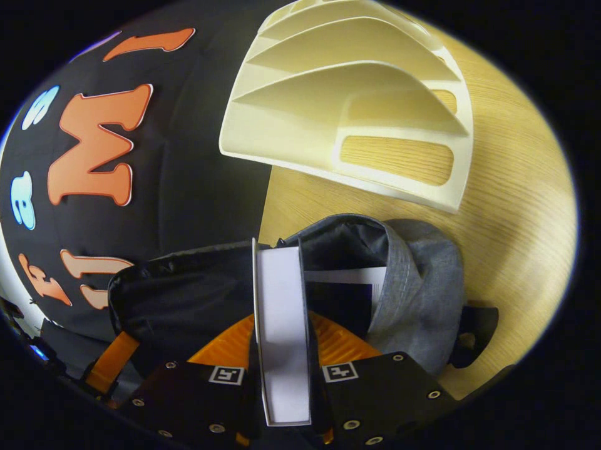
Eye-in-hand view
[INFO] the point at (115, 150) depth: 287 mm
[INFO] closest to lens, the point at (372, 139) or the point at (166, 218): the point at (372, 139)
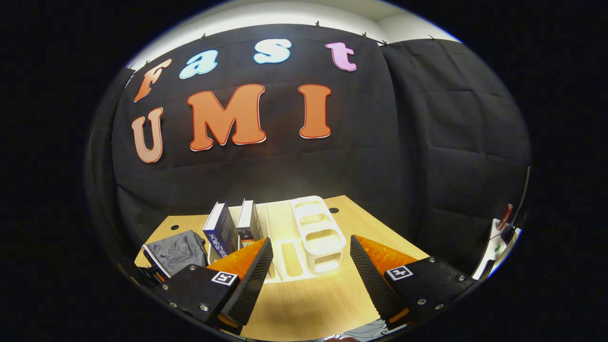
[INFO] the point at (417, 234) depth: 726 mm
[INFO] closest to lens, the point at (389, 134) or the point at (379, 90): the point at (379, 90)
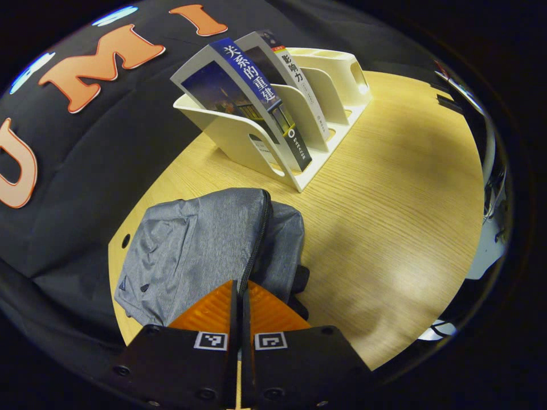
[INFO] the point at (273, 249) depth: 210 mm
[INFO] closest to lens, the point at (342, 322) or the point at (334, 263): the point at (342, 322)
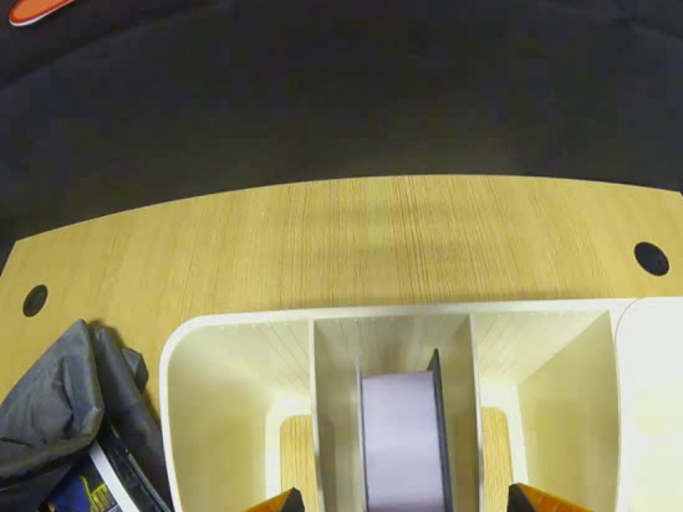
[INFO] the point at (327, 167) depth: 485 mm
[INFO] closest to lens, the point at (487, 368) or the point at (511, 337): the point at (511, 337)
